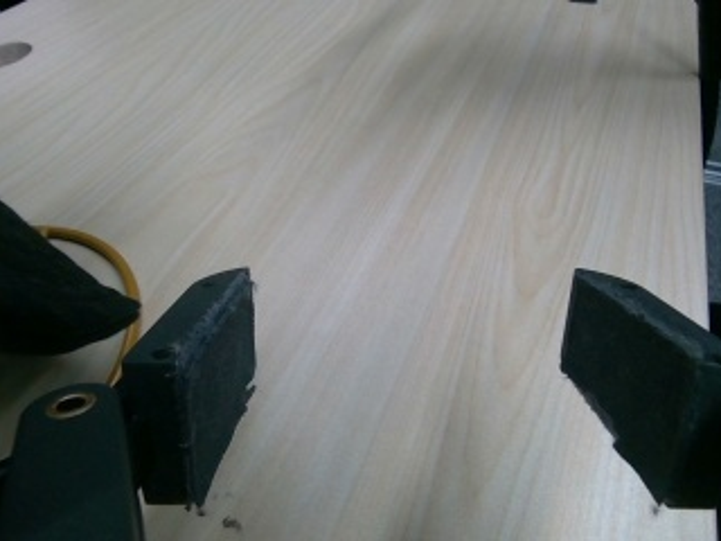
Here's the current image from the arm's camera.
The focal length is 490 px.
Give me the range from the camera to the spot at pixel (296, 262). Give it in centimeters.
22.7 centimeters.

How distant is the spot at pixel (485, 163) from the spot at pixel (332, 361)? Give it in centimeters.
14.4 centimeters.

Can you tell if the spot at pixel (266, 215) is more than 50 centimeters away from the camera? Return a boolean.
False

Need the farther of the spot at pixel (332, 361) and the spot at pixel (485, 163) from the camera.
The spot at pixel (485, 163).

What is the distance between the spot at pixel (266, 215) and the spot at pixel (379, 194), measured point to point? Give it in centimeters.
5.9 centimeters.

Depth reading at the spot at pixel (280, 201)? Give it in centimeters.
25.7 centimeters.

